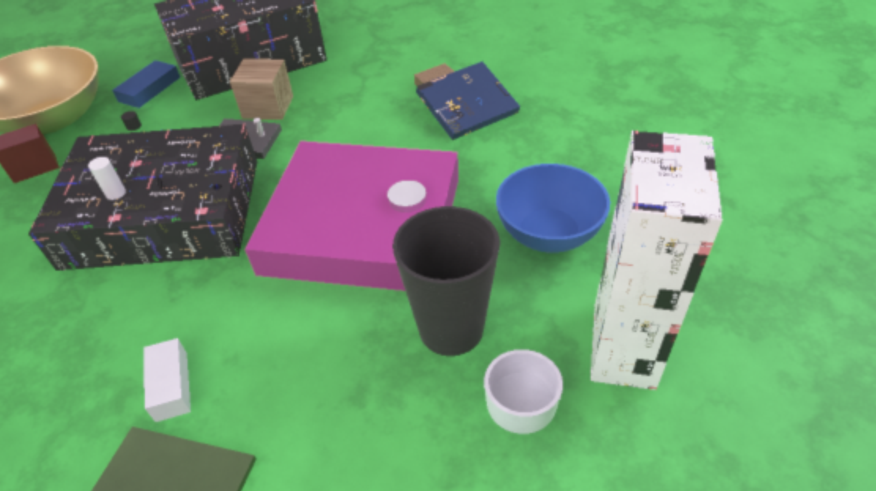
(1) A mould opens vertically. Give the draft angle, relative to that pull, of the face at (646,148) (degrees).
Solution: 90
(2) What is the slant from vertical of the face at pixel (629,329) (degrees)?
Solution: 0
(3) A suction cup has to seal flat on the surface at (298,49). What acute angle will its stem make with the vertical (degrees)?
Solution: 90
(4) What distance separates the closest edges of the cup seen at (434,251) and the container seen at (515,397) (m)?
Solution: 0.029
